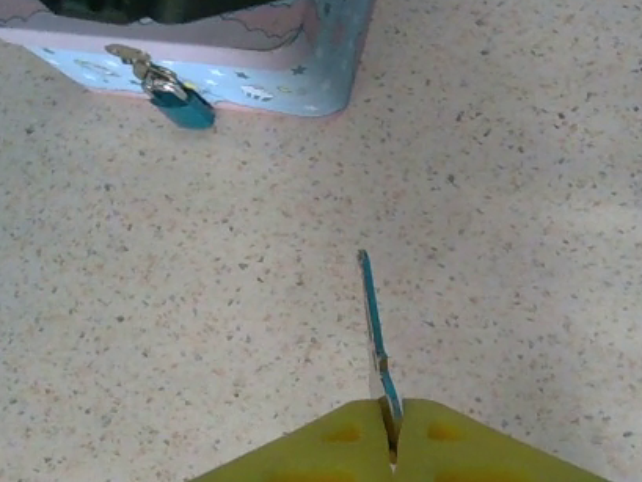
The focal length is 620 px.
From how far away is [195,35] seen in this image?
25.8 cm

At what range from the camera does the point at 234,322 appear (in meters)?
0.305

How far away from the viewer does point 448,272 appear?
0.276 meters

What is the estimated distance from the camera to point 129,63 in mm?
296

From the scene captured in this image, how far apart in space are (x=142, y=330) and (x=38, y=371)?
6.2cm

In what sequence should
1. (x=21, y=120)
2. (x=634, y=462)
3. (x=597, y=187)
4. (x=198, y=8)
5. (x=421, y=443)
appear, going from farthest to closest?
(x=21, y=120) → (x=597, y=187) → (x=634, y=462) → (x=198, y=8) → (x=421, y=443)

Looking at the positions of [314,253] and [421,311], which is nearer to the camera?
[421,311]

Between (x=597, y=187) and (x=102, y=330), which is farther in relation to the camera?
(x=102, y=330)

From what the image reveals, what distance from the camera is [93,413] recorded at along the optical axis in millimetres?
320

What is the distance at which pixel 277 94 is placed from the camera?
293 mm

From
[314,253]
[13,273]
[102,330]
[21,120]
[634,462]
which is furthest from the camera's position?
[21,120]

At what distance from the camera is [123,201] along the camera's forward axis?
0.345m

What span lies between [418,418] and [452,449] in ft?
0.034

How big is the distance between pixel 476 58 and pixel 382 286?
0.400ft

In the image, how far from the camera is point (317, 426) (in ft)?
0.275

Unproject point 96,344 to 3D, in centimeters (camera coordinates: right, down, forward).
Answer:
(-11.3, 5.2, 32.9)

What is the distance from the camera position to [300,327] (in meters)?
0.294

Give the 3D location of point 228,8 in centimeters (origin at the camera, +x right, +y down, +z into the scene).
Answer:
(-2.2, -5.6, 14.9)

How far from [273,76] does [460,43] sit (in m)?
0.101

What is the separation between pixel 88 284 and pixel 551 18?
275mm

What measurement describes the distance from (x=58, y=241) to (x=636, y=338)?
0.297 metres

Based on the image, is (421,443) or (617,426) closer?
(421,443)

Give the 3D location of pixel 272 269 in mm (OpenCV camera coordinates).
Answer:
(-23, 13, 305)
